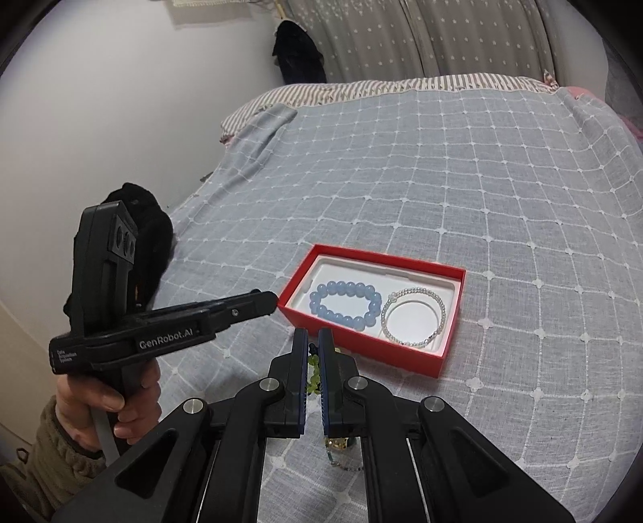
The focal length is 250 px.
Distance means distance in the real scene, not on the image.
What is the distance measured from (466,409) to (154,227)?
67.9cm

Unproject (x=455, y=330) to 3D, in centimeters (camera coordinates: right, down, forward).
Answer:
(15.0, 6.3, 22.5)

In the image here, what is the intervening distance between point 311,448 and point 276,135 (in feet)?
3.157

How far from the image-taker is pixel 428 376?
0.204 m

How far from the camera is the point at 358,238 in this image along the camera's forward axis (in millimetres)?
374

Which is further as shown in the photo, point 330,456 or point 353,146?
point 353,146

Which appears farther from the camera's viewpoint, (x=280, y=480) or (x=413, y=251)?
(x=413, y=251)

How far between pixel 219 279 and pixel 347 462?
362 mm

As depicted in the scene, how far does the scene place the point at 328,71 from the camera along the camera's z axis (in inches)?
80.33

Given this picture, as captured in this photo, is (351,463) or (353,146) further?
(353,146)

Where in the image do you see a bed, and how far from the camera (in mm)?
(462, 169), 431 mm

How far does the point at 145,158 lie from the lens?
1255 mm

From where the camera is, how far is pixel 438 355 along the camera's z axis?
6.53 inches

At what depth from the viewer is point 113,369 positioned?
9.6 cm

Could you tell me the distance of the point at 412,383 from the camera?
208 mm

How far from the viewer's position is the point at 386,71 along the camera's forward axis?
1.709 m

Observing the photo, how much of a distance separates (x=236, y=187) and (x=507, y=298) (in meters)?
0.774

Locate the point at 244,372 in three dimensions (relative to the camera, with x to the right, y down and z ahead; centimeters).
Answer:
(-8.5, 12.3, 27.5)
